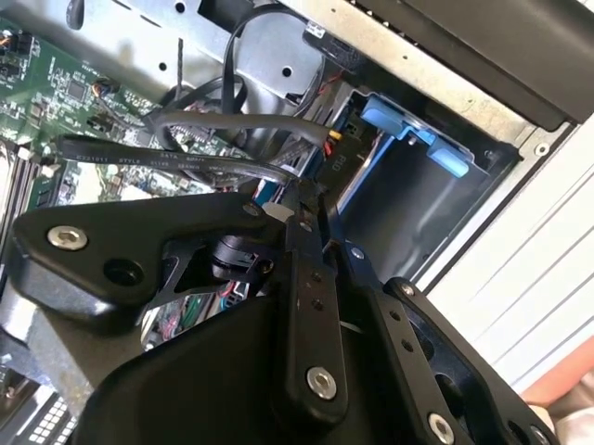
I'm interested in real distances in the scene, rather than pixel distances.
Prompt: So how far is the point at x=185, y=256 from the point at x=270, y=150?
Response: ~21.1 cm

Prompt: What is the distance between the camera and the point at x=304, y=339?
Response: ~7.1 cm

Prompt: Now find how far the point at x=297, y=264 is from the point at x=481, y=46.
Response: ~9.5 cm

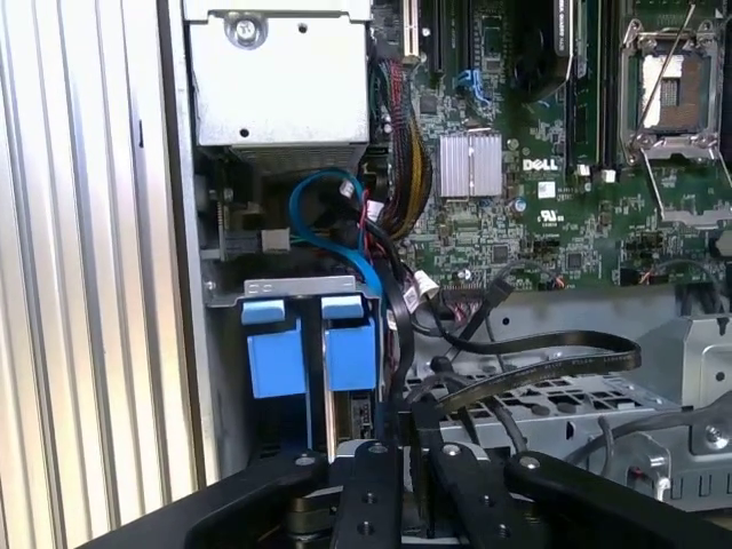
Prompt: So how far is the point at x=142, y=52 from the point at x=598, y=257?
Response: ~35.9 cm

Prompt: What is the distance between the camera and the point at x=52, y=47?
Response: ~30.2 cm

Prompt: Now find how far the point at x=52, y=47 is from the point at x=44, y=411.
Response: ~25.4 cm

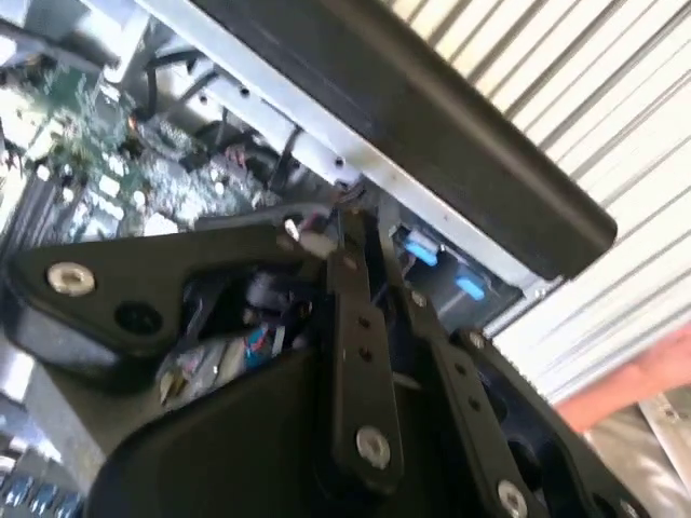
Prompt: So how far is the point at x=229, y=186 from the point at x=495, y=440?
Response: ~29.2 cm

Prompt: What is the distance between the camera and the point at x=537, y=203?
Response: ~17.2 cm

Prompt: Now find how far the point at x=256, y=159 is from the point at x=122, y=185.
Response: ~10.9 cm

